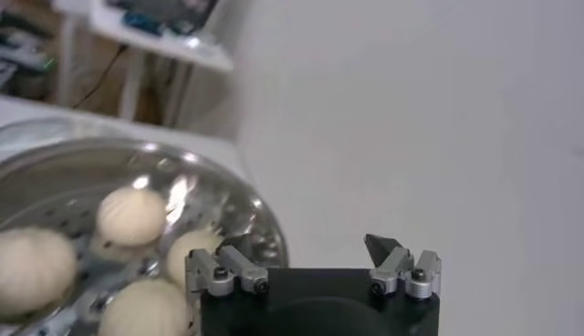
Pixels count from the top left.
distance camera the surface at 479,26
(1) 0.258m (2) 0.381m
(2) 0.381m
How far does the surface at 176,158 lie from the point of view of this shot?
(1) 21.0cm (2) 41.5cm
(2) 41.5cm
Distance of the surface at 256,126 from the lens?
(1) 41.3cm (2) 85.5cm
(2) 85.5cm
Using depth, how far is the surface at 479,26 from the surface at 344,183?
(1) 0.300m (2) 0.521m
(1) 0.300m
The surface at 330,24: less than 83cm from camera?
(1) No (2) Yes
(2) Yes
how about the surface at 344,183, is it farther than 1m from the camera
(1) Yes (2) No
(2) No
